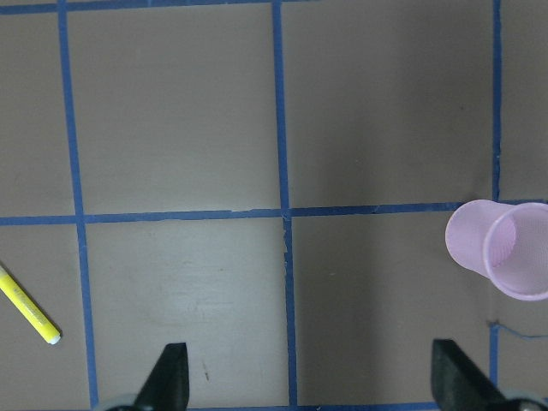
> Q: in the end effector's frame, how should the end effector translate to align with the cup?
Right by 18.3 centimetres, then up by 0.1 centimetres.
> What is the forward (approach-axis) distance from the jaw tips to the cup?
21.2 centimetres.
